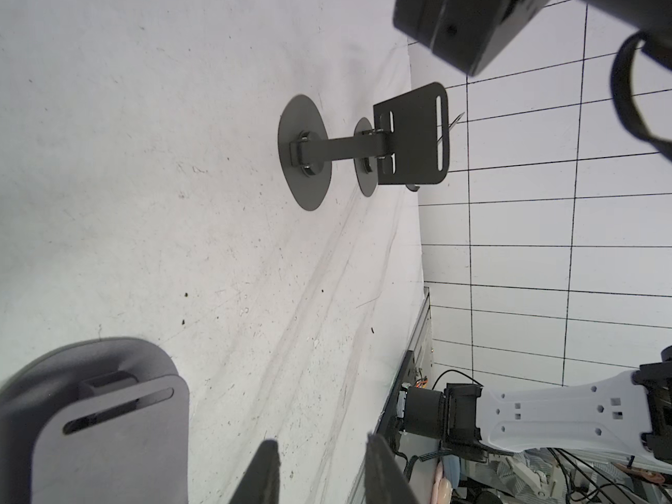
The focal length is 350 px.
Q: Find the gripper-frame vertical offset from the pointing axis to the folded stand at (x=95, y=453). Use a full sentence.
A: The gripper's vertical error to the folded stand at (x=95, y=453), expressed in its own frame, is 27 millimeters down.
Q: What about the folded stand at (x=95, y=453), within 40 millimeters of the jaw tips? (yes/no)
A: no
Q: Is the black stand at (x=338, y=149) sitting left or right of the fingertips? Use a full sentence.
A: Aligning the TCP with the black stand at (x=338, y=149) requires a shift to the right.
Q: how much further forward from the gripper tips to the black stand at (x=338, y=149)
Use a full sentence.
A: Along where the gripper points, the separation between its tips and the black stand at (x=338, y=149) is 206 millimeters.
